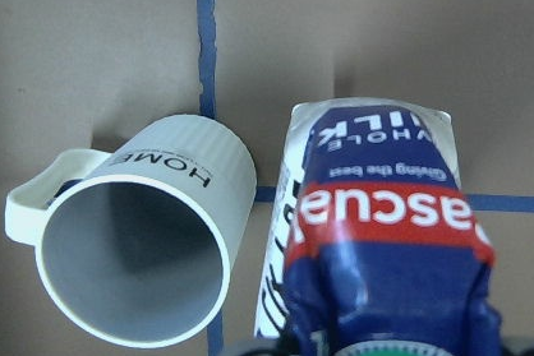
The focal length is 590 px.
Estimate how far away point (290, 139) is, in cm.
21.6
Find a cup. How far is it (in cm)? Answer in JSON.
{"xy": [133, 229], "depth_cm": 32.2}
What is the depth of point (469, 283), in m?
0.12
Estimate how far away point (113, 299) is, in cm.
28.2
